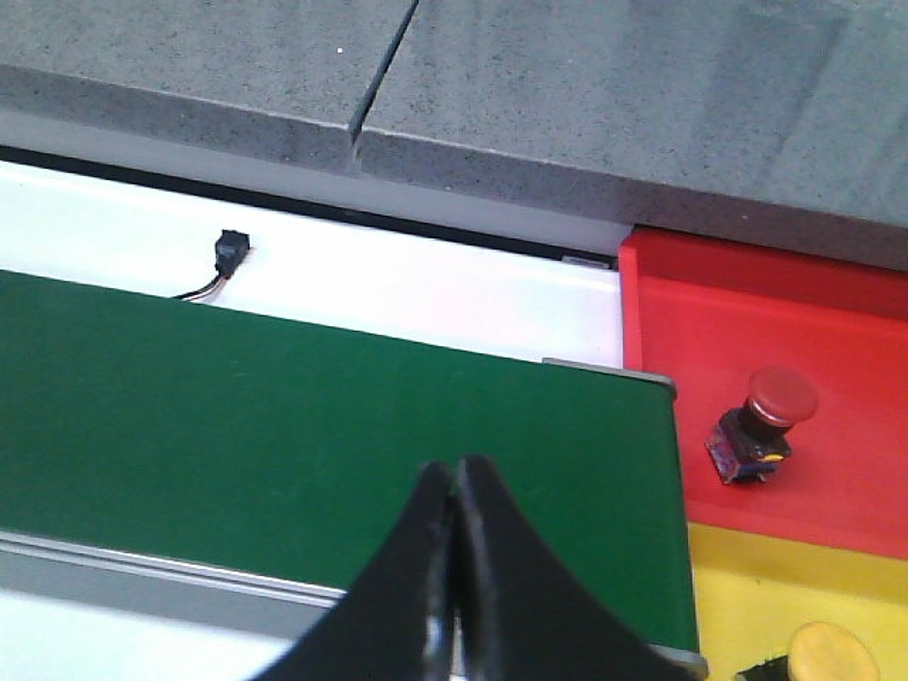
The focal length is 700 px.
I'm curious how wide the red button located at (783, 396) is.
=> about 3.7 cm
Which sits further from the lens, the red tray located at (717, 311) or the yellow tray located at (761, 588)?
=> the red tray
What distance separates the red button located at (783, 396) from the camera?
=> about 39.6 cm
